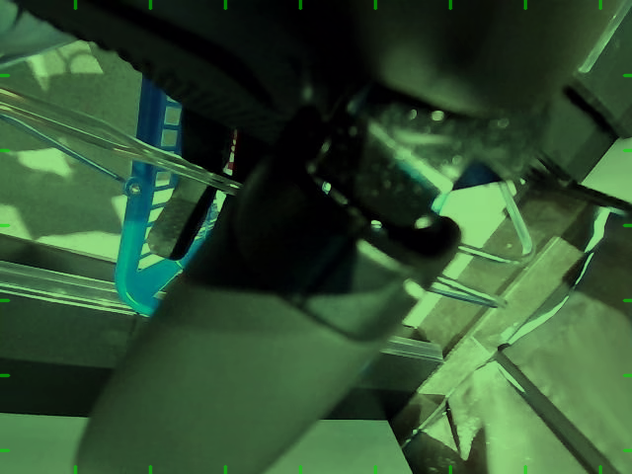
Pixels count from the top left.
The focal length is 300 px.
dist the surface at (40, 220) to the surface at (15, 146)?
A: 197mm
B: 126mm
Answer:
B
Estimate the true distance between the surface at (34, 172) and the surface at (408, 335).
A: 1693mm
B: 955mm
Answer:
B
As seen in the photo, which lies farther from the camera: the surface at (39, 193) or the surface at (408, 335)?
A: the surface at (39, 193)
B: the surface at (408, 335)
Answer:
B
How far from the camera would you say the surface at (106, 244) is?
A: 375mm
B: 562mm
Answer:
B
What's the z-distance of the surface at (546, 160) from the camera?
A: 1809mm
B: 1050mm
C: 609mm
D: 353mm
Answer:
C
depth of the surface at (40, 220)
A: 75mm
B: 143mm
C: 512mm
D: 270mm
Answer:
C
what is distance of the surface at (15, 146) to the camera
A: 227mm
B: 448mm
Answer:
B
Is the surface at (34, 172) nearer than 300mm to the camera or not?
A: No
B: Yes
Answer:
A
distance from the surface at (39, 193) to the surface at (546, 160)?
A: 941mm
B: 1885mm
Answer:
A
